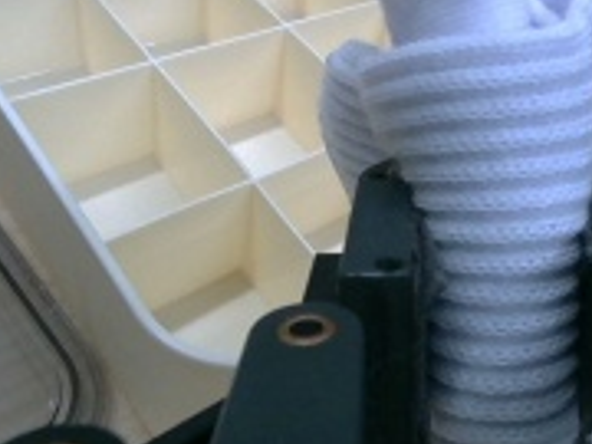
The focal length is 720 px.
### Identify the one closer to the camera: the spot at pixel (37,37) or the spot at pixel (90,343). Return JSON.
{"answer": "spot at pixel (90,343)"}

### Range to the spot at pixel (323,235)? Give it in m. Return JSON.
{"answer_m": 0.275}

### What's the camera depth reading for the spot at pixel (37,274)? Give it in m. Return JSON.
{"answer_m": 0.255}

